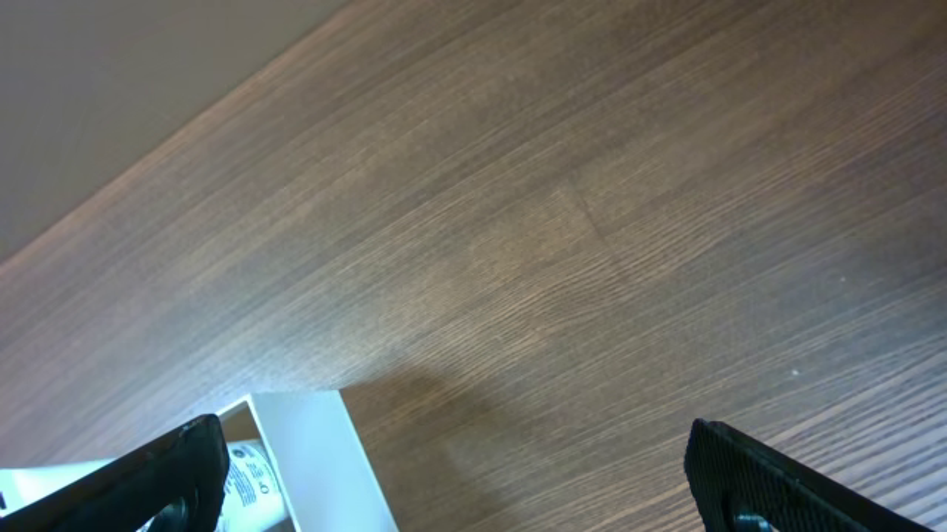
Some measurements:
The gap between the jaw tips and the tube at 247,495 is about 22.0 centimeters.
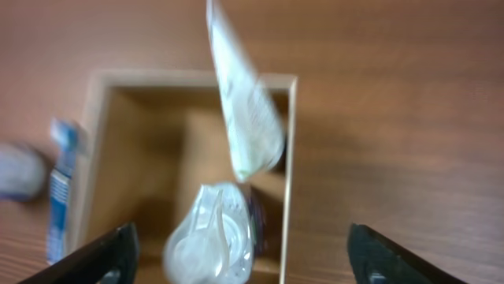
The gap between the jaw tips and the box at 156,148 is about 25.5 centimeters.
